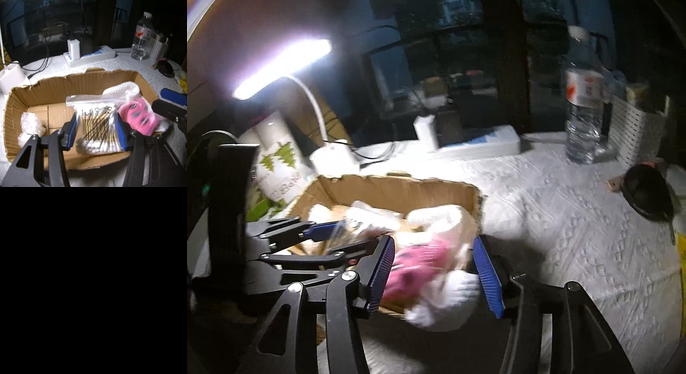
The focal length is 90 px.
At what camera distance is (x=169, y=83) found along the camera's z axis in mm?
257

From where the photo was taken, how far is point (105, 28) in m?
0.326

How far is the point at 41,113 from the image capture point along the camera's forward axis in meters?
0.159

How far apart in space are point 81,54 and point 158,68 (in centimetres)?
31.3

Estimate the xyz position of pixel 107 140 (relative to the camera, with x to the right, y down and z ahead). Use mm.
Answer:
(16, 54, 89)

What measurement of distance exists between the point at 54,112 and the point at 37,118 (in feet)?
0.158

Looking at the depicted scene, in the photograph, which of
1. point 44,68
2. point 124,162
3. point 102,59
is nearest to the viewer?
point 124,162

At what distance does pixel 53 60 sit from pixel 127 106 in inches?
11.53

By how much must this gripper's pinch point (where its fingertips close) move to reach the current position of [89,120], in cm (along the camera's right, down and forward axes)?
(-0.9, -0.3, -3.1)

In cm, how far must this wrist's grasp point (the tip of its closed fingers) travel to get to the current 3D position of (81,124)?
3.7

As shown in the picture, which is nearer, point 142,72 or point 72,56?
point 72,56

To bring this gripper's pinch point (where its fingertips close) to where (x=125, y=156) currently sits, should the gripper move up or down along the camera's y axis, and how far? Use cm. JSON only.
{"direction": "down", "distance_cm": 3.3}

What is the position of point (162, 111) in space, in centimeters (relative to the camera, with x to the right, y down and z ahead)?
(8.2, 2.2, 8.0)

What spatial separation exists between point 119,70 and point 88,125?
0.377 feet

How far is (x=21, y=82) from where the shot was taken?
0.197 m

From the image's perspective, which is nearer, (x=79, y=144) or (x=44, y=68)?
(x=79, y=144)

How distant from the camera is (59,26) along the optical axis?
25.4 cm

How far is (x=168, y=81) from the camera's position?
0.265 metres

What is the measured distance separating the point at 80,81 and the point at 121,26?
1.363 feet

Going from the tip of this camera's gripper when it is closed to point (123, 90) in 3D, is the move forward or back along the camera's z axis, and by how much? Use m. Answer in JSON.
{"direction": "forward", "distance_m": 0.030}

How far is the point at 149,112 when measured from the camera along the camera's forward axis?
125 millimetres

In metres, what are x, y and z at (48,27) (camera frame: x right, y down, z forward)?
(-0.174, -0.251, 0.230)

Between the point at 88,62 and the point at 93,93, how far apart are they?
0.472 feet

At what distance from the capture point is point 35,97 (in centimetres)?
14.8

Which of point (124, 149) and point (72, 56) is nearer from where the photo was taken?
point (124, 149)

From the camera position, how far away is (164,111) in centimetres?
7.7

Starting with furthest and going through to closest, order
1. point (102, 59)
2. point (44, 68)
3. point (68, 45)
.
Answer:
point (102, 59)
point (44, 68)
point (68, 45)
